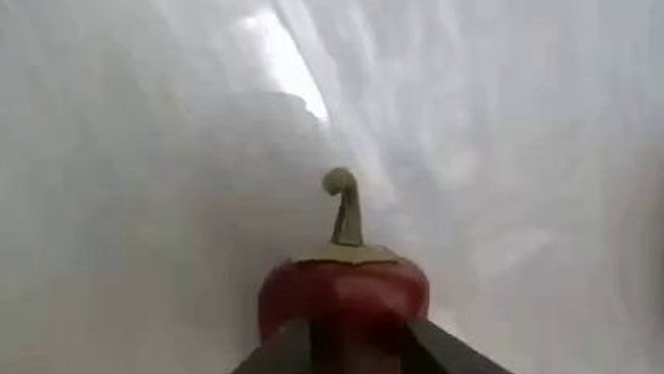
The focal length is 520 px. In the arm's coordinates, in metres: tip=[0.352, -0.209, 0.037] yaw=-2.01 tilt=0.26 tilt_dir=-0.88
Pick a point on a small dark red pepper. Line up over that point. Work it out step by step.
Small dark red pepper: pixel (342, 302)
Where the gripper would land: (357, 342)
Gap right in the picture ≈ -0.004 m
Gap up in the picture ≈ 0.010 m
Picture right, in the arm's axes = (cos(yaw), sin(yaw)) = (cos(-2.01), sin(-2.01)) = (-0.425, -0.905)
Picture up, in the arm's axes = (-sin(yaw), cos(yaw)) = (0.905, -0.425)
Move = gap right × picture right + gap up × picture up = -0.004 × (-0.425, -0.905) + 0.010 × (0.905, -0.425) = (0.011, -0.001) m
Goal = tip + move = (0.352, -0.209) + (0.011, -0.001) = (0.363, -0.210) m
Distance to move = √(0.011² + (-0.001)²) = 0.011 m
Lined up before the move (within 0.02 m)? 0.011 < 0.02, so yes
